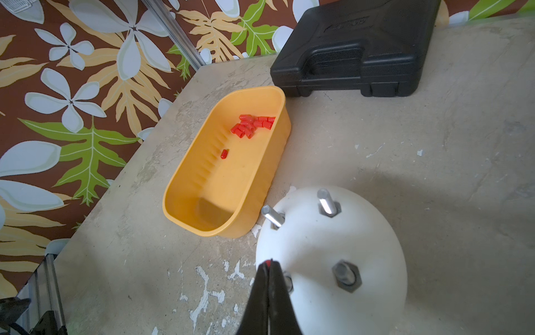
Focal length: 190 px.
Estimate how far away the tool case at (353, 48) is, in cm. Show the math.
Actual span ~ 22.8 cm
Edges: (282, 48), (427, 48)
Span in the image = 427 - 282 = 145 px
Depth = focal length * actual span / span in the image = 190 * 22.8 / 145 = 29.9 cm
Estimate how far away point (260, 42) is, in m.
0.547
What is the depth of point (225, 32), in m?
0.576
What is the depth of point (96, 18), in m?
0.509
